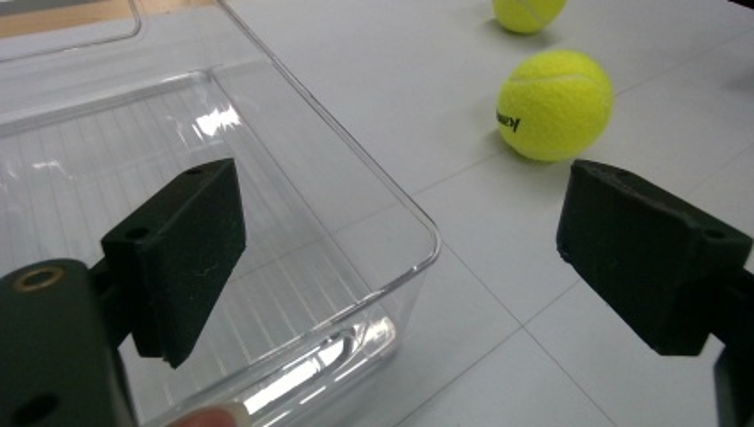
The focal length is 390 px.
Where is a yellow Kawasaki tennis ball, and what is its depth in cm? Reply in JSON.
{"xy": [555, 91], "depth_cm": 21.2}
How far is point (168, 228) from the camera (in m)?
0.068
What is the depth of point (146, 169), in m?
0.222
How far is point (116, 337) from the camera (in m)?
0.065
